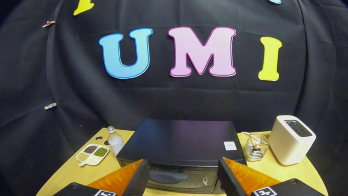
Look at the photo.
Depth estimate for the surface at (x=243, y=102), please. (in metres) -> It's about 0.746 metres away.
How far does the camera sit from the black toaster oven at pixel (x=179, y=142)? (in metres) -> I'd say 0.349 metres.
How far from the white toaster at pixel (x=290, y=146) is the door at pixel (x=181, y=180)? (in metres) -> Around 0.391 metres.
